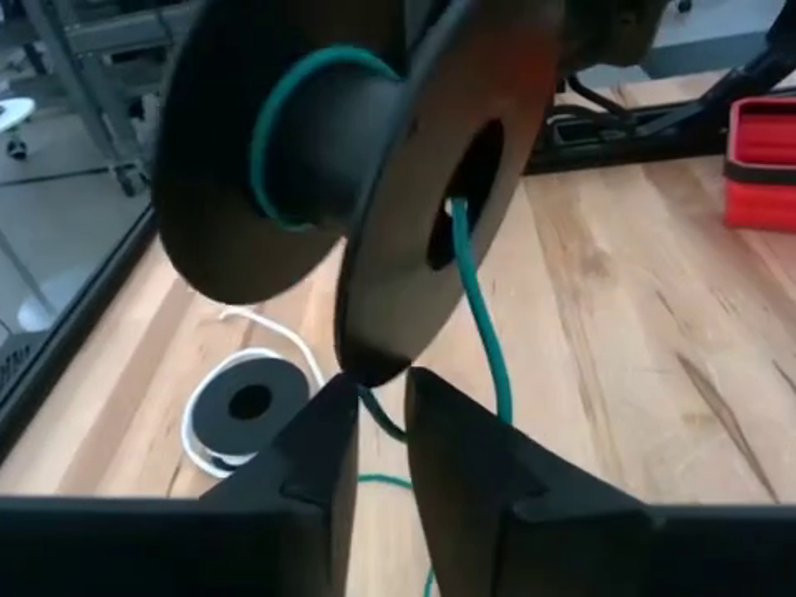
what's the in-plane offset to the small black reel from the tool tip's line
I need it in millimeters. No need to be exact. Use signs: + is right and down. -5, -56
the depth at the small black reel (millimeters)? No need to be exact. 86
